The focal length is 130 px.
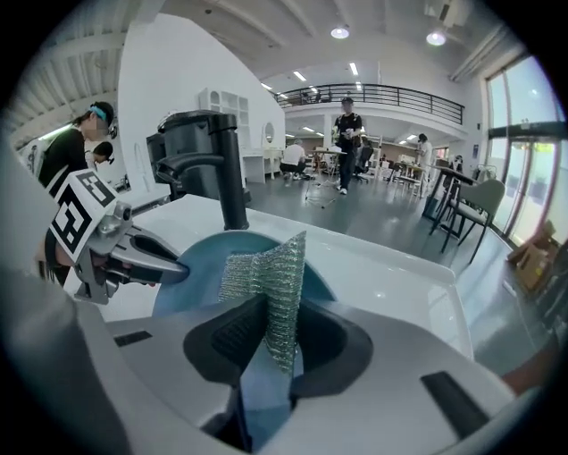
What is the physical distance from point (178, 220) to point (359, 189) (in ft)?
10.054

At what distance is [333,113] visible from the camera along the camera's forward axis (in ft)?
12.829

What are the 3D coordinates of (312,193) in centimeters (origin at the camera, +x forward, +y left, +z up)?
(218.1, -46.7, 56.4)

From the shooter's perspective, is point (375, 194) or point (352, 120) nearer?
point (352, 120)

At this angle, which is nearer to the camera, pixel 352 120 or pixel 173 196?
pixel 173 196

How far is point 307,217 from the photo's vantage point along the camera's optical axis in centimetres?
141.5

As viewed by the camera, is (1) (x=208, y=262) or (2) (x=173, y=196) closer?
(1) (x=208, y=262)

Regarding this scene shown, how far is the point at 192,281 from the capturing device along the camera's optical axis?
0.153m

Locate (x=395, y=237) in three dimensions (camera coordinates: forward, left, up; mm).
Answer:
(1088, -1072, -90)

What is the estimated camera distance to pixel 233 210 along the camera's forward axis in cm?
20.1

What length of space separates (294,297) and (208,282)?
144 mm

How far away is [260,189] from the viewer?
2.381 m

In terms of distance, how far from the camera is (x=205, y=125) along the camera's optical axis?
85.4 cm

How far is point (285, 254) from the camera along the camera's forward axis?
0.271ft

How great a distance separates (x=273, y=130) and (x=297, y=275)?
4095 mm

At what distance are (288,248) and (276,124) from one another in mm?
4260

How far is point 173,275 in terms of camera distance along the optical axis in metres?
0.134

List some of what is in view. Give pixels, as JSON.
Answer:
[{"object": "scrubber", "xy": [267, 276]}]
